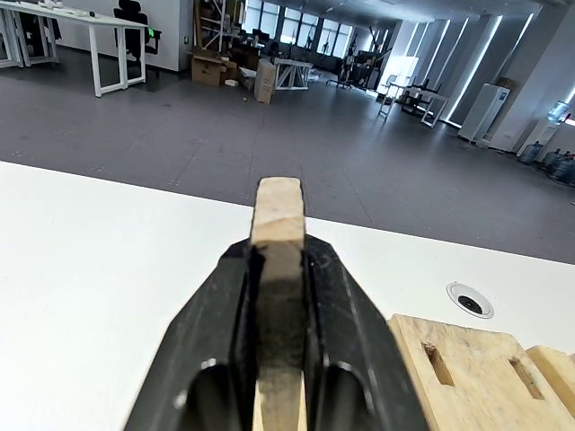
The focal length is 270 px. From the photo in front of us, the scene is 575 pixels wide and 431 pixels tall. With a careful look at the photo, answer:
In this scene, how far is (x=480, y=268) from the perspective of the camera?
0.43 metres

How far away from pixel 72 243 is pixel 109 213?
2.47 inches

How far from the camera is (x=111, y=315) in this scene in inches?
9.20

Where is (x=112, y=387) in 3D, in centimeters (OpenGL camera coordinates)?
(-12.4, -11.1, -19.2)

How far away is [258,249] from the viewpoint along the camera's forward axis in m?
0.07

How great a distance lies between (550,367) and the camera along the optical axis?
0.897 ft

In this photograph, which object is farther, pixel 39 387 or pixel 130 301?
pixel 130 301

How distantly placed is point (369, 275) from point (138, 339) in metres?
0.27

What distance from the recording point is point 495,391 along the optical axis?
23.0 centimetres

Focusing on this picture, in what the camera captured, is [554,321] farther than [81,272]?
Yes

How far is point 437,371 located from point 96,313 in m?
0.30

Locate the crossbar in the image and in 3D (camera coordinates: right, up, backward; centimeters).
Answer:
[277, 216], at (-0.3, 0.4, -7.6)

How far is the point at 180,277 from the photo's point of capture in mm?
284

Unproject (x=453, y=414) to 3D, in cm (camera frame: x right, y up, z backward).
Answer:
(12.4, -13.8, -20.4)

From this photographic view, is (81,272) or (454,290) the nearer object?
(81,272)

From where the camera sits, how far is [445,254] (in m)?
0.44

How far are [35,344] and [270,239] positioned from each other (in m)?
0.24

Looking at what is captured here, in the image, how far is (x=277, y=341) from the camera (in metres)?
0.07
